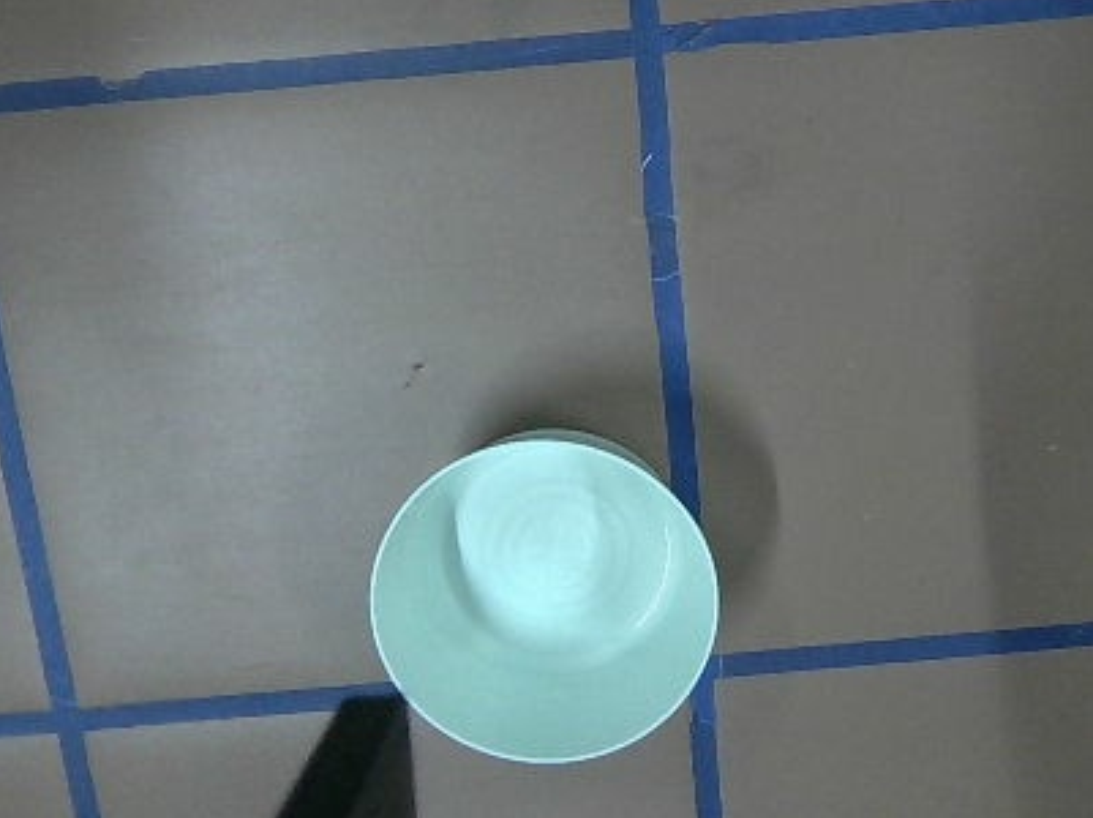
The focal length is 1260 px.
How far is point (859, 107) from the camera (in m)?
0.444
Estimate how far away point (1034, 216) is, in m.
0.452
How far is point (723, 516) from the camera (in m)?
0.473
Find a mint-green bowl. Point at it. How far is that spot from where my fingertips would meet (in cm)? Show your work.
Where the fingertips would meet: at (791, 724), depth ≈ 16.0 cm
Mint-green bowl: at (541, 587), depth ≈ 47.6 cm
Forward = object depth − fingertip depth = 47.6 − 16.0 = 31.6 cm
Right of the fingertips ≈ -7.3 cm
Down from the fingertips ≈ 6.7 cm
Distance = √(forward² + right² + down²) = √(31.6² + (-7.3)² + 6.7²) = 33.1 cm
